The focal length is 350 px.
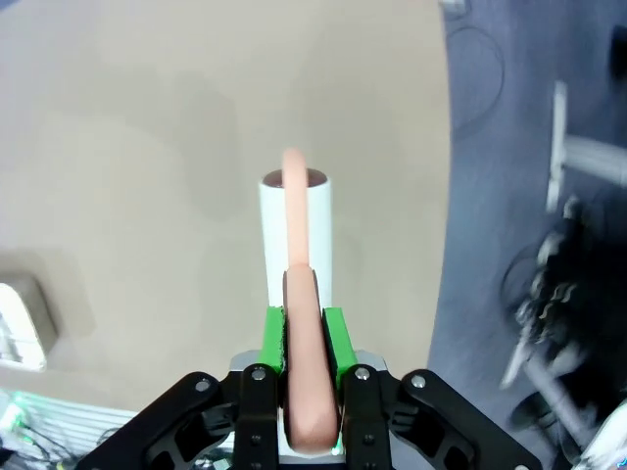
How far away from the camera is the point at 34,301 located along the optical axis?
34.9 cm

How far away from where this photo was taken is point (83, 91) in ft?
1.004

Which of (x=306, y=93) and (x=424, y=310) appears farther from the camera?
(x=424, y=310)

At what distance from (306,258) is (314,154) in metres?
0.195

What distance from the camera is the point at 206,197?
357 millimetres

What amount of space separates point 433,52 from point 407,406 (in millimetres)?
344

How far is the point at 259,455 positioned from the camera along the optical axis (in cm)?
7.5

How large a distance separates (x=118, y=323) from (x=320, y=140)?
13.19 inches

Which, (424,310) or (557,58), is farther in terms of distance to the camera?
(557,58)

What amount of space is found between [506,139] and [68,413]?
1.575 m

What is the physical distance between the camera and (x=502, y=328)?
1.395 meters

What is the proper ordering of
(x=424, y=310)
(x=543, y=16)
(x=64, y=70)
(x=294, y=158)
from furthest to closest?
(x=543, y=16)
(x=424, y=310)
(x=64, y=70)
(x=294, y=158)

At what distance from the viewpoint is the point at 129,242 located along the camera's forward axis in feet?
1.204

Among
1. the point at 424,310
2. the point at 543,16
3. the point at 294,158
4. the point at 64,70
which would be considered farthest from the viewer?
the point at 543,16

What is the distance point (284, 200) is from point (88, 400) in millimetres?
508

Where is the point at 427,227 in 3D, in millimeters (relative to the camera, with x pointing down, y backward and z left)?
(-14, -385, -127)

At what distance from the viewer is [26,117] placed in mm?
305

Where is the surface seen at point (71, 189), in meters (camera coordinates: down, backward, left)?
(-0.059, -0.341, 0.281)

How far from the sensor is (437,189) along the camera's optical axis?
0.370m

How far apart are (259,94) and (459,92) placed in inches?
38.44

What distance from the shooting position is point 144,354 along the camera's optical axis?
41.6cm

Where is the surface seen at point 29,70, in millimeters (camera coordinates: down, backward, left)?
(-202, -286, 337)

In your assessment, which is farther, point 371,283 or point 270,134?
point 371,283
